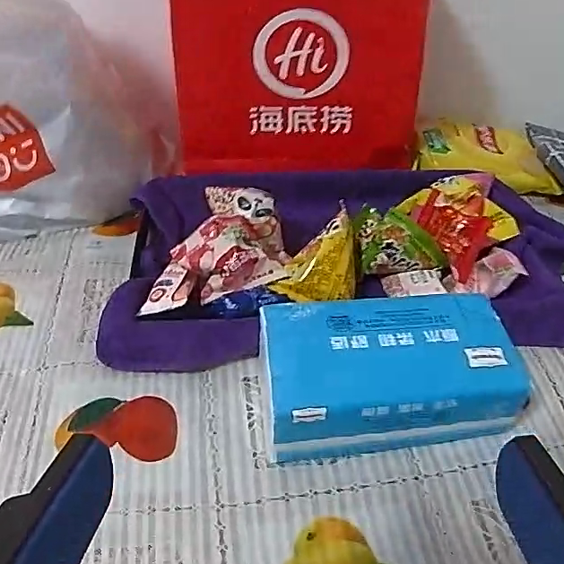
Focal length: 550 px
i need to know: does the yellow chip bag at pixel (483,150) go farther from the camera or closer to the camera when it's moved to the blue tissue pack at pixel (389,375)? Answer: Closer.
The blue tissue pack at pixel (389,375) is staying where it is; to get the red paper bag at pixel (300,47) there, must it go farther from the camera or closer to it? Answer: Closer.
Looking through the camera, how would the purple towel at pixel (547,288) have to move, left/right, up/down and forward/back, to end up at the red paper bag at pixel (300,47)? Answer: Left: 19.5 cm, up: 21.2 cm, forward: 4.4 cm.
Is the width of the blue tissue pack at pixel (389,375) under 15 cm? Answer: Yes.
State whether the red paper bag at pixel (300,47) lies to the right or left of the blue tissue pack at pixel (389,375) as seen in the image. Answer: Left.
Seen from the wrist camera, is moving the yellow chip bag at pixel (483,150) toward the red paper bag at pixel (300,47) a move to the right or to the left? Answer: Left.
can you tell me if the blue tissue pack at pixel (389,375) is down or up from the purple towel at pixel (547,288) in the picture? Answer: Down.
